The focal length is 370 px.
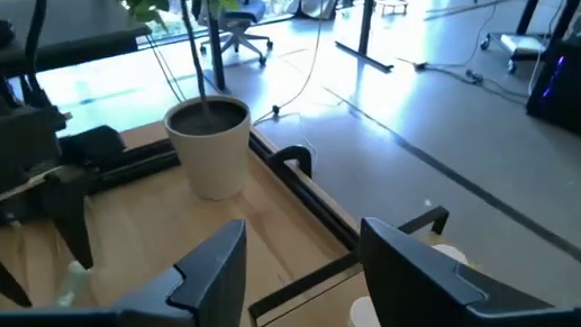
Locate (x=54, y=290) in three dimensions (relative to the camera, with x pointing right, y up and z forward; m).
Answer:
(-0.319, -0.172, 0.470)

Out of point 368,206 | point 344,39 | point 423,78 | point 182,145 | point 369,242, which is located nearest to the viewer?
point 369,242

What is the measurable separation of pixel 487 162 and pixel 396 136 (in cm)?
54.6

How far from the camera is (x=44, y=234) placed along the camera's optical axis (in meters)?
0.551

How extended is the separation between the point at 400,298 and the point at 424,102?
114.09 inches

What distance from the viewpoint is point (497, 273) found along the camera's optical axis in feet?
5.037

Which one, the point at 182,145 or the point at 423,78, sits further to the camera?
the point at 423,78

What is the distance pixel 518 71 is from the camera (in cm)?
317.1

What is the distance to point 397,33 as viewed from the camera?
13.252 feet

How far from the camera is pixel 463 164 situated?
7.054 feet

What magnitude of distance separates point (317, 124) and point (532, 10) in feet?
8.082

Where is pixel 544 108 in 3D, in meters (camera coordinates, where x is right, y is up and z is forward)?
(1.731, 0.375, 2.544)

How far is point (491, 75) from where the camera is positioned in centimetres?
310.8

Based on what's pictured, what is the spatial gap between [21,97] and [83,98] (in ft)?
10.222

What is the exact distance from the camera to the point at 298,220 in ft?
1.913

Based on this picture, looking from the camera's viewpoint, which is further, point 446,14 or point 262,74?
point 446,14

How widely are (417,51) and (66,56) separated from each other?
3.368 meters

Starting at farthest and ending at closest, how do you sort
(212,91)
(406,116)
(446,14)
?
(446,14)
(212,91)
(406,116)

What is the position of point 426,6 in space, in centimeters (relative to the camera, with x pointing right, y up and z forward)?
(176.7, 205.1, 483.2)

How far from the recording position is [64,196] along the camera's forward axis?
28.0cm

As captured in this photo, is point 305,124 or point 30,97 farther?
point 305,124

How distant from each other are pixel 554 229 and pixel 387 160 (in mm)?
868

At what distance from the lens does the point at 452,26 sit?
164.70 inches
